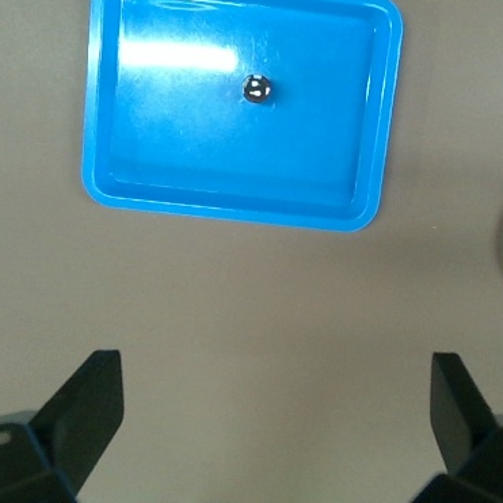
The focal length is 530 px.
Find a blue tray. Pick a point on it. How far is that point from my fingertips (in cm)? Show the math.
Where the fingertips would meet: pixel (276, 382), depth: about 16.4 cm
Blue tray: pixel (237, 216), depth: about 59.7 cm
Ahead = object depth - fingertip depth = 59.7 - 16.4 = 43.3 cm
Right of the fingertips: about -7.1 cm
Down from the fingertips: about -2.5 cm
Distance = sqrt(ahead^2 + right^2 + down^2) = sqrt(43.3^2 + (-7.1)^2 + (-2.5)^2) = 43.9 cm
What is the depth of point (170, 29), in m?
0.584
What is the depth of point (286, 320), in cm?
64.5
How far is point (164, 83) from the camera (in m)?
0.593
